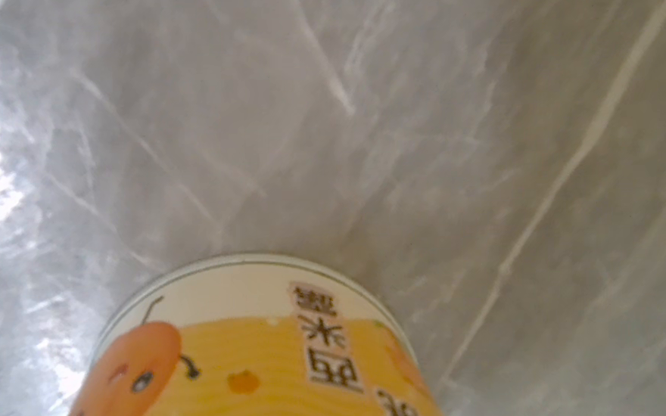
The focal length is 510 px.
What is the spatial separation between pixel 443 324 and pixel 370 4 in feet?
0.197

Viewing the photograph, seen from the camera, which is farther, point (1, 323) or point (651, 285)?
point (651, 285)

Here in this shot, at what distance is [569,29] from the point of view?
0.098m

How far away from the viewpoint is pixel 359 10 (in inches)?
3.57

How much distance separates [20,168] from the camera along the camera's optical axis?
0.282ft

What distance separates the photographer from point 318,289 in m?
0.091

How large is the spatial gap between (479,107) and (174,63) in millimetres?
54

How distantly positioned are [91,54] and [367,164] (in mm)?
52

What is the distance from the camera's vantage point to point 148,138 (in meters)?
0.089

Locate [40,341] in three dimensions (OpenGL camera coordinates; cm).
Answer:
(-6.1, -2.6, -9.5)

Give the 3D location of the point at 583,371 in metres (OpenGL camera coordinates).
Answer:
(0.054, -0.035, -0.119)

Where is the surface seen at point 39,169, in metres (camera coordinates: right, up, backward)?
(-0.054, 0.007, -0.087)

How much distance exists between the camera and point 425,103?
97 millimetres

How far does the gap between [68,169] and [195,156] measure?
2.3 centimetres

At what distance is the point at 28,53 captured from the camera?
82 mm

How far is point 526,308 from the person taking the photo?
0.112 m

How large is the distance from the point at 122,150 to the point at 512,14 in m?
0.070

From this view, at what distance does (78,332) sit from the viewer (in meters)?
0.096

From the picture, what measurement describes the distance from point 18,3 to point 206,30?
0.101 feet

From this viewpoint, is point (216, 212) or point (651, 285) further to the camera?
point (651, 285)

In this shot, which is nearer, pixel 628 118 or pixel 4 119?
pixel 4 119
